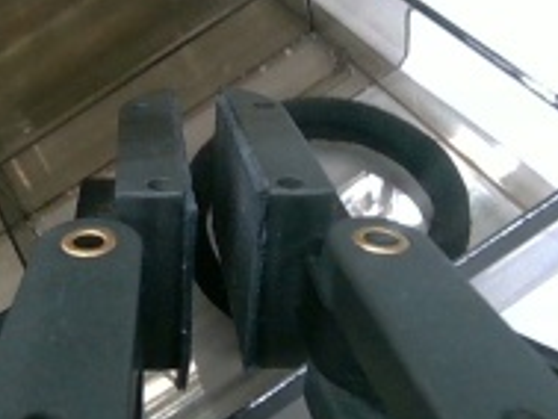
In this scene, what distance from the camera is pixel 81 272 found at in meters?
0.058

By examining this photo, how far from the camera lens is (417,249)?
68 millimetres

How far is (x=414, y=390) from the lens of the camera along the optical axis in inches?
1.99

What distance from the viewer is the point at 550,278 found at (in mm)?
112

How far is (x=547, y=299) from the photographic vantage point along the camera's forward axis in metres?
0.110

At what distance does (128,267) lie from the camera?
6.0 cm

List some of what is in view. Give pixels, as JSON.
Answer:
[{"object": "black ring", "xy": [394, 151]}]

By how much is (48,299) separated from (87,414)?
0.047 ft

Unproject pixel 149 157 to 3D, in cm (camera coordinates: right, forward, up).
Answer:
(-1.6, 7.8, 0.6)

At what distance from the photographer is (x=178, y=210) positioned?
0.071 metres

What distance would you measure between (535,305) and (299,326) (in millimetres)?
50

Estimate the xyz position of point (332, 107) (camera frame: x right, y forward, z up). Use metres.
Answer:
(0.008, 0.109, 0.017)

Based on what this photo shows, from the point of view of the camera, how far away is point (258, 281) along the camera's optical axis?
7.4cm

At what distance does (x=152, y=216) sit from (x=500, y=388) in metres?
0.037
